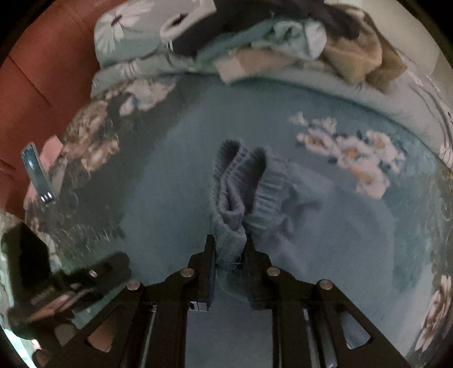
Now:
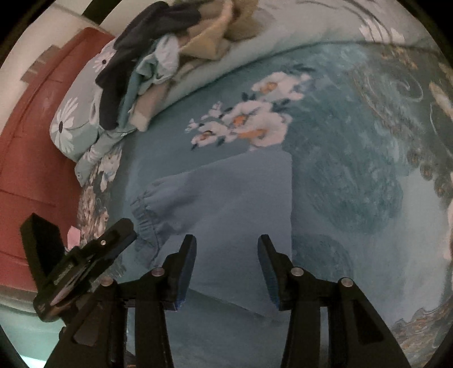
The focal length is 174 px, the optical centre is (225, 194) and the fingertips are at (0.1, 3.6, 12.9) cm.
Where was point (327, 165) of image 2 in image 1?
[398, 235]
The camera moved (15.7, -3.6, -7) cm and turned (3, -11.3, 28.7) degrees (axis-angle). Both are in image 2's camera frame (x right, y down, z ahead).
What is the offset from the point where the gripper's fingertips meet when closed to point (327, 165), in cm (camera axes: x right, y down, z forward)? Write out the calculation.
In image 1: (398, 235)
Lens distortion: too large to triangulate
Depth by eye: about 16.5 cm
Right of the camera: about 11.1 cm
Down from the camera: about -3.1 cm
Offset = (right, down, depth) - fingertips = (11.1, -3.1, 16.5) - (0.1, 3.6, 12.9) = (11.0, -6.7, 3.6) cm
Would the fingertips close on that exact spot? no
